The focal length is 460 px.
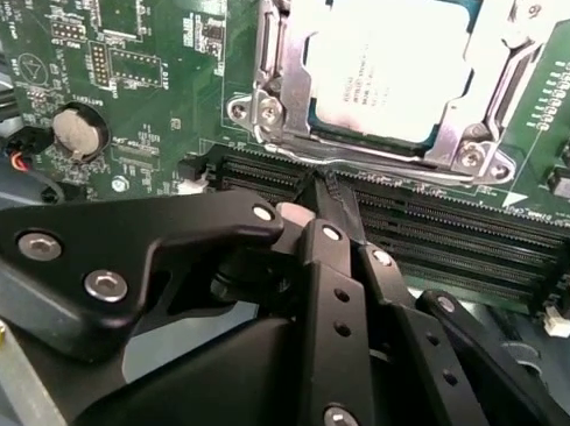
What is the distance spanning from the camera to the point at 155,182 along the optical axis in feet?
0.665

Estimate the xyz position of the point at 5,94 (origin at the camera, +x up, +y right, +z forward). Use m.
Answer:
(0.053, -0.125, 0.209)

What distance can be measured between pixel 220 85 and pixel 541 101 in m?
0.107

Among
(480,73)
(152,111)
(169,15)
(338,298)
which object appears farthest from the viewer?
(152,111)

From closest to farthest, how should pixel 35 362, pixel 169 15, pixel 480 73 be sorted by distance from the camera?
pixel 35 362 < pixel 480 73 < pixel 169 15

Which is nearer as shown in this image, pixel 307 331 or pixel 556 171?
pixel 307 331

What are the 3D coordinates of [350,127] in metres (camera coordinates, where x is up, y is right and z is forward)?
(0.029, 0.022, 0.157)

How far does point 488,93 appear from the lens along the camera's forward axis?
5.58 inches

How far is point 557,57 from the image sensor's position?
0.447 feet

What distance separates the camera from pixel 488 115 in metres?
0.146

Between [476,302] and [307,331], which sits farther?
[476,302]

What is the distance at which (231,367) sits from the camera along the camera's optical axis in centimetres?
7.5

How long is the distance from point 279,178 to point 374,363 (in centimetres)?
10.2

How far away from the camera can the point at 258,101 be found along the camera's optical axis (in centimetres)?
16.3

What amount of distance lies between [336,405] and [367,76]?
108 millimetres

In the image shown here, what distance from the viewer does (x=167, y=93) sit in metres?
0.176

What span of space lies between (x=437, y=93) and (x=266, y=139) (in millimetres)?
62

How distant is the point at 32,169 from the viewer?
0.191m

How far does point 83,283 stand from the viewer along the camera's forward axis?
7.2cm

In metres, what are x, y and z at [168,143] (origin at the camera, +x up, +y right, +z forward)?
(0.028, -0.047, 0.189)

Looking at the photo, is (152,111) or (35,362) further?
(152,111)
